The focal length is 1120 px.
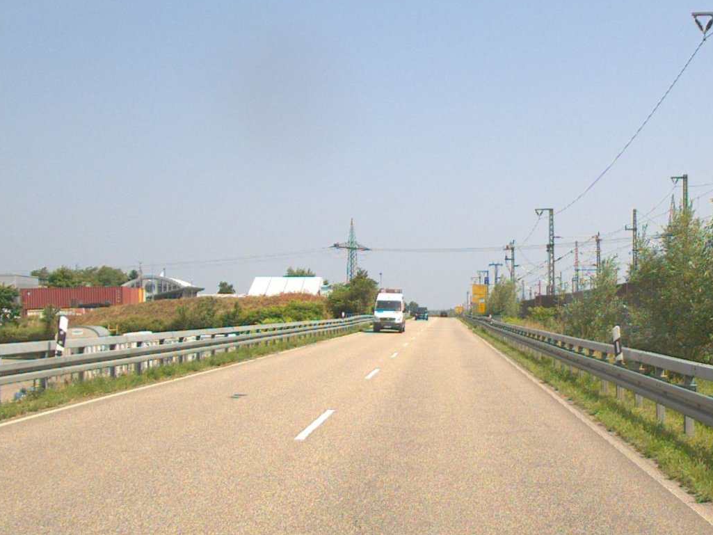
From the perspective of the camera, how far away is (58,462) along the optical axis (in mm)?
11082

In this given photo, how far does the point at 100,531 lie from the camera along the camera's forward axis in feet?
25.4

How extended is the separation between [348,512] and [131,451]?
14.1 ft

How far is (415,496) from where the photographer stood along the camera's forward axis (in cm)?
920

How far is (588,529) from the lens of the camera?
25.4 ft

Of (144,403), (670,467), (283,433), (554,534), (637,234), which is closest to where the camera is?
(554,534)

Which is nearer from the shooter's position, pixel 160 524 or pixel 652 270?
pixel 160 524

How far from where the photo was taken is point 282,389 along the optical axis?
21447 millimetres

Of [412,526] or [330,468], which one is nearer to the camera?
[412,526]

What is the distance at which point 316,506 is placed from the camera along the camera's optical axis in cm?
864

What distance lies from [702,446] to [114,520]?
6.63m

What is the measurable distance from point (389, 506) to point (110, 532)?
216cm

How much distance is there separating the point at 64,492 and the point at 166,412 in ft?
23.6

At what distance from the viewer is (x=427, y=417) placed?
1602 centimetres

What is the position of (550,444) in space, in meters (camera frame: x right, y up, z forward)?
(2.23, -1.95, 12.78)

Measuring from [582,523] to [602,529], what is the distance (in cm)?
34

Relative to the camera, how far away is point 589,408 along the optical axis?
17.3 metres

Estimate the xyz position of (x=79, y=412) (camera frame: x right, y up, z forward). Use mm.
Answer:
(-3894, -1969, 16326)

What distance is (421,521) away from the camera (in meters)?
7.98

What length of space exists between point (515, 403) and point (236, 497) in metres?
10.0

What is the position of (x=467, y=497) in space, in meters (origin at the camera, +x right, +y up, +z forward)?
(0.91, -1.80, 9.16)

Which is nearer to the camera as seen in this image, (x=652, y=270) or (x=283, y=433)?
(x=283, y=433)

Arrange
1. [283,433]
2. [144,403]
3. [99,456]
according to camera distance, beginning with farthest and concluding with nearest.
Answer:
[144,403]
[283,433]
[99,456]
